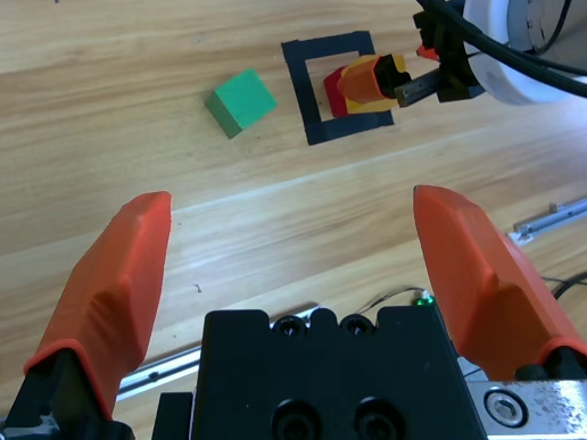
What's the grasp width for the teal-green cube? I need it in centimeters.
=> Roughly 5.0 cm.
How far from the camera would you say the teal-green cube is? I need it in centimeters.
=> Roughly 36.8 cm.
